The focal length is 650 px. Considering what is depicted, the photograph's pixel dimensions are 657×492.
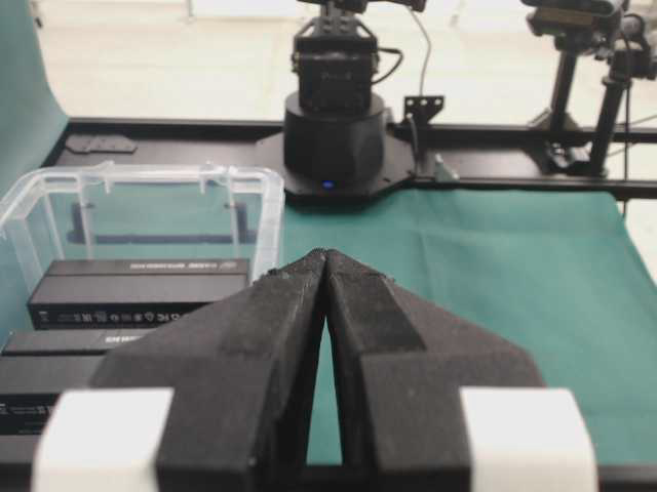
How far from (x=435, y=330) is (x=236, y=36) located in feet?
9.628

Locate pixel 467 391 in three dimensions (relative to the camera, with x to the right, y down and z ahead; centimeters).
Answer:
(1.8, 1.8, 7.7)

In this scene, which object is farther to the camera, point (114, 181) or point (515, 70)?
point (515, 70)

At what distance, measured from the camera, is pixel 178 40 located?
2782 mm

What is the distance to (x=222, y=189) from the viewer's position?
1.613 ft

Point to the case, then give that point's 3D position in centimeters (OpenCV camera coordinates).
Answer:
(268, 205), at (-3.6, -2.6, 47.5)

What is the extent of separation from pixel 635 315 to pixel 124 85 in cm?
205.4

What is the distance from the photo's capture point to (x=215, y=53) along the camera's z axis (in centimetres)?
263.5

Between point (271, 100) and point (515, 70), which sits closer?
point (271, 100)

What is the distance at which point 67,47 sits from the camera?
8.774 ft

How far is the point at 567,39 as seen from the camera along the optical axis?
60.2 centimetres

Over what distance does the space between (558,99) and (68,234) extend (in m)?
0.644

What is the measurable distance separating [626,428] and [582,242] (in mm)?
265

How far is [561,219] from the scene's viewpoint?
75.6cm

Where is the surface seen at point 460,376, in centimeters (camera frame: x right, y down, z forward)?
(1.7, 1.7, 8.0)

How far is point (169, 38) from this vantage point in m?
2.810

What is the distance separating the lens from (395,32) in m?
2.890

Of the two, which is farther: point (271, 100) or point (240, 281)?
point (271, 100)
